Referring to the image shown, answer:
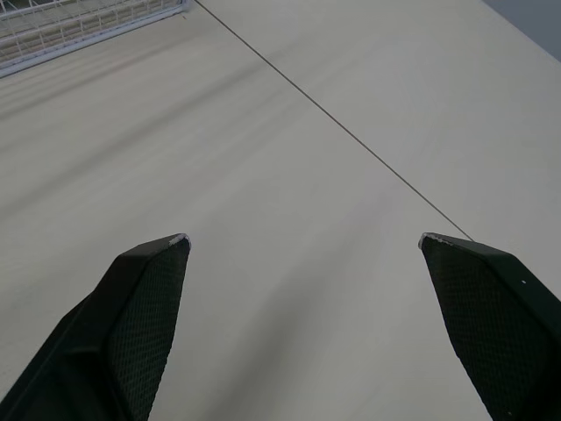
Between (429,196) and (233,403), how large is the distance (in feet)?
0.64

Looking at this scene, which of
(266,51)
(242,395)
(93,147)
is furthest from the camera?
(266,51)

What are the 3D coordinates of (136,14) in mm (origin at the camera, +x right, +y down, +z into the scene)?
(-103, -141, 242)

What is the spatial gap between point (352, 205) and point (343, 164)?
35 millimetres

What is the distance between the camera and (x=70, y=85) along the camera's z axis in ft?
0.66

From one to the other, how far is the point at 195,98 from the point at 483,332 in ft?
0.69

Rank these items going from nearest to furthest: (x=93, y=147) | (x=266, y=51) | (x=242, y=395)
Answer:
(x=242, y=395) → (x=93, y=147) → (x=266, y=51)

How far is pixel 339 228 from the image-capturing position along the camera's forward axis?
21.1 centimetres

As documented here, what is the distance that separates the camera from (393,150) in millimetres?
266

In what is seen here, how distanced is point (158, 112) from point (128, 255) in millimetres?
161

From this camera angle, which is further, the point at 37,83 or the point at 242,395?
the point at 37,83

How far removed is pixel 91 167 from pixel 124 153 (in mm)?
19

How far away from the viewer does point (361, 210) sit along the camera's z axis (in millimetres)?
225

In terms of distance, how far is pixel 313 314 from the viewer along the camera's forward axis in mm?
176

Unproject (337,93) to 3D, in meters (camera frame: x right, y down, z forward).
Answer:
(0.045, -0.096, 0.277)

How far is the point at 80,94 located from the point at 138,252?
0.17 metres

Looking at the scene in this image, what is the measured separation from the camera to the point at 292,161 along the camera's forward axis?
0.23m

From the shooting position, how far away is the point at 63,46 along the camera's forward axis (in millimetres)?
211

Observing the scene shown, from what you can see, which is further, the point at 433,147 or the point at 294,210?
the point at 433,147

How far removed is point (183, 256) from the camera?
9.9 centimetres

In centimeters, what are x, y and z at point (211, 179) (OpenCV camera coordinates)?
(-4.1, -1.9, 20.1)

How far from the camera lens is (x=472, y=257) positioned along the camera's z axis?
0.08 m

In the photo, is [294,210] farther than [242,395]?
Yes
